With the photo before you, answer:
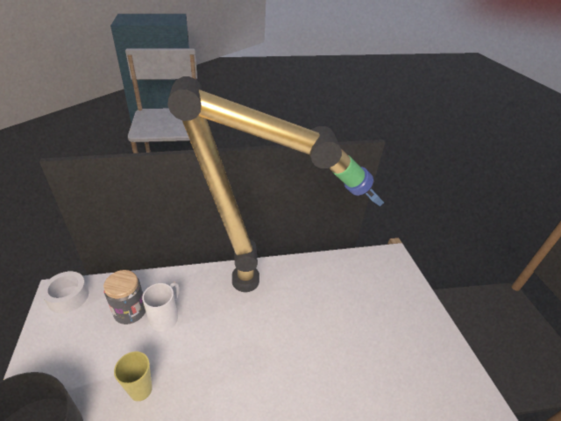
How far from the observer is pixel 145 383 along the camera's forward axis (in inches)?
29.41

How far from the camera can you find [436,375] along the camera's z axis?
0.888m

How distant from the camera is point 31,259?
1.919 metres

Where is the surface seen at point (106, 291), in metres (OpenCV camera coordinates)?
(-0.425, 0.197, 0.849)

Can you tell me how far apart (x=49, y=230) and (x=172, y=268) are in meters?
1.483

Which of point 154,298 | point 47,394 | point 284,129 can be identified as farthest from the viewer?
point 154,298

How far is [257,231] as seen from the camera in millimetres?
1470

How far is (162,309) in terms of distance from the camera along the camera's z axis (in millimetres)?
861

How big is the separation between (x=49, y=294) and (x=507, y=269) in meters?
2.261

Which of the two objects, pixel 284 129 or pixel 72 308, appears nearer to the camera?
pixel 284 129

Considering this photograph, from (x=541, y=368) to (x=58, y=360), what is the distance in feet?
4.580

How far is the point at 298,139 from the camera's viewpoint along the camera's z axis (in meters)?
0.712

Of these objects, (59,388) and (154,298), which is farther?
(154,298)

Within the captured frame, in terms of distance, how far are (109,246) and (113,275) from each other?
0.527 metres

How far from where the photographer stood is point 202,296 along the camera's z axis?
1.008 metres

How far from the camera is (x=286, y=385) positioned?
838mm

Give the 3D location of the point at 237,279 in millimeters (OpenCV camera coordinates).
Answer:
(-127, 197, 1022)
